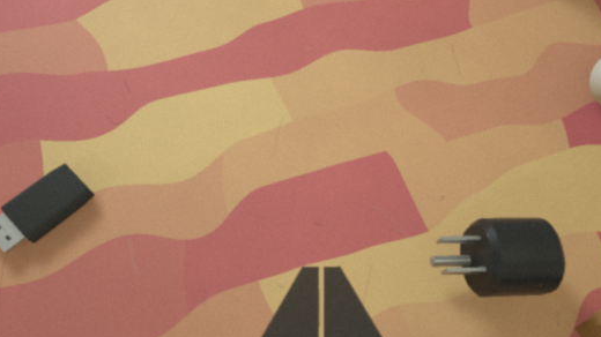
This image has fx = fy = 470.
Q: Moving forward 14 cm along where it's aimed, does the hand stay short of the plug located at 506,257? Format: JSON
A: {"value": false}
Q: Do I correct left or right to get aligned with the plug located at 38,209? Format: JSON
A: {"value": "left"}
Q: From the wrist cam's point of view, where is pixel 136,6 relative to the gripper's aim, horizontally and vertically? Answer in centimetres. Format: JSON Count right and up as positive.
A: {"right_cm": -9.5, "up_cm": 6.8}
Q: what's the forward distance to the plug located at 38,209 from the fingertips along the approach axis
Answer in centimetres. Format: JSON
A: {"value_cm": 8.5}
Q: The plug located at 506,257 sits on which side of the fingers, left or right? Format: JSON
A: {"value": "right"}
